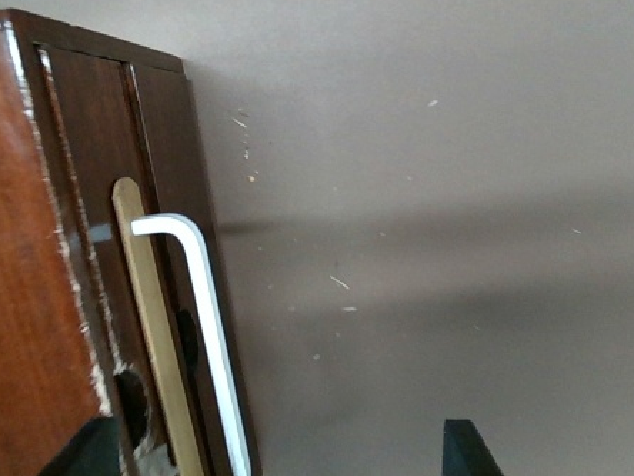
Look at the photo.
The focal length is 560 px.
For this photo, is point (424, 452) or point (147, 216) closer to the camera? Point (147, 216).
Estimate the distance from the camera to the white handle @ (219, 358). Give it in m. 0.271 m.
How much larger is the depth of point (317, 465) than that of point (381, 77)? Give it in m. 0.072 m.
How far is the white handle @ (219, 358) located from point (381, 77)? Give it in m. 0.233 m.
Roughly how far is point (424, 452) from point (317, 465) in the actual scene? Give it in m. 0.090 m.
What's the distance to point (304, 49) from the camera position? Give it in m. 0.394 m.
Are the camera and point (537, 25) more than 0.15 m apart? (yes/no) Yes.
